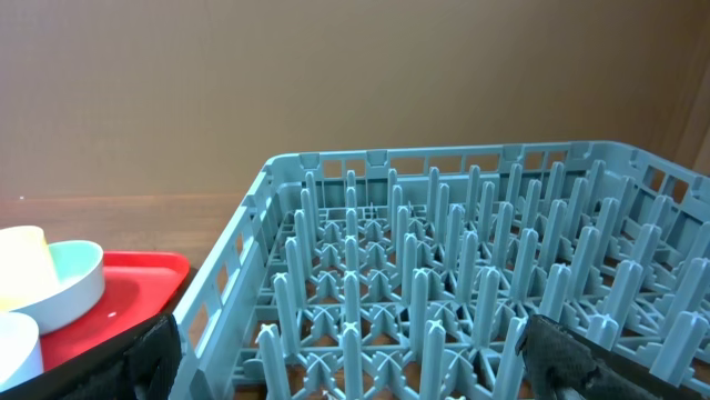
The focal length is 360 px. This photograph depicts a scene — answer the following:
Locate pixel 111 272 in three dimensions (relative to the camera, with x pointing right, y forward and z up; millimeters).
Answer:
(-293, 435, -90)

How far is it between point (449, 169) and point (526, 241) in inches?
8.18

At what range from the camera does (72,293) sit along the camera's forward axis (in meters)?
0.343

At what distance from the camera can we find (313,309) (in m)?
0.349

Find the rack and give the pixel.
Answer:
(445, 222)

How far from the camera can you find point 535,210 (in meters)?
0.430

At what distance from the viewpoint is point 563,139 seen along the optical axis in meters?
0.597

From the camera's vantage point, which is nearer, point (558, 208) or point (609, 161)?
point (558, 208)

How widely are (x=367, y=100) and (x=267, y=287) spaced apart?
13.12 inches

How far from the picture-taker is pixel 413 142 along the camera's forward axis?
23.77 inches

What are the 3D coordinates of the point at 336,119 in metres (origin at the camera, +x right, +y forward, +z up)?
(-0.025, 0.589, 0.129)

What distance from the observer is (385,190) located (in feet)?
1.681

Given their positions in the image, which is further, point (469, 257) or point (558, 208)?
point (558, 208)

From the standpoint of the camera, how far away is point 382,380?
10.38 inches

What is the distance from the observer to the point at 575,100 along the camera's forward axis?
570mm

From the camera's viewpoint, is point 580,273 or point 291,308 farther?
point 580,273

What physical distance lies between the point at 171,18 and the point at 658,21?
0.715 meters

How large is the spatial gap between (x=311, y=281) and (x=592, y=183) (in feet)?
1.281
